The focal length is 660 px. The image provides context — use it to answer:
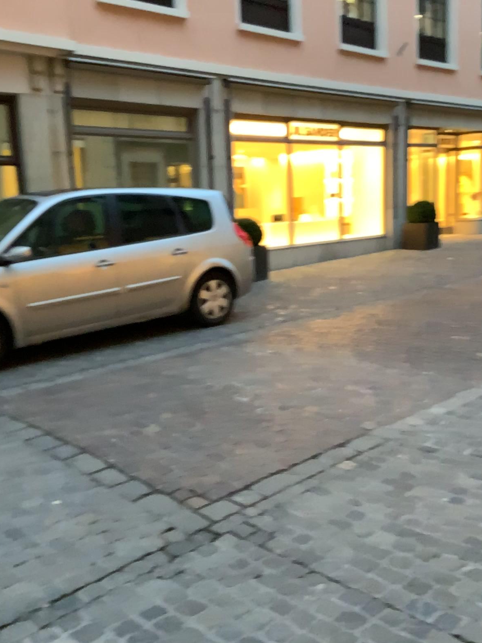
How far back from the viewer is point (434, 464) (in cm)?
339

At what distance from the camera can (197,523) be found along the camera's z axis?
2910mm

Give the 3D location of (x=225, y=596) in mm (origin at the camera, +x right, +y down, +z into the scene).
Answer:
(-55, 979, 2325)

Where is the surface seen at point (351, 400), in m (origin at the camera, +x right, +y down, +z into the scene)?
(0.75, 0.54, 4.49)

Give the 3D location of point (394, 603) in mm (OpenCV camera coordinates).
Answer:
(518, 953, 2228)

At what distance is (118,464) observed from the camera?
11.7 ft

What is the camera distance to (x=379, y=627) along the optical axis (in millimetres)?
2105

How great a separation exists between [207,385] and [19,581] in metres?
2.53

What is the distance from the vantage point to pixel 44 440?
395cm

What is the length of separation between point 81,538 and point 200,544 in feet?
1.71

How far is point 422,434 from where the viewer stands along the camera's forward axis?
151 inches

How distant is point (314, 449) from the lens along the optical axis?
146 inches

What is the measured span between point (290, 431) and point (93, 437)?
1192 millimetres

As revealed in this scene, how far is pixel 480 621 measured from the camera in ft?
6.92

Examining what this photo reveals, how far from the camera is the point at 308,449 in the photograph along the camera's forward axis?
371cm
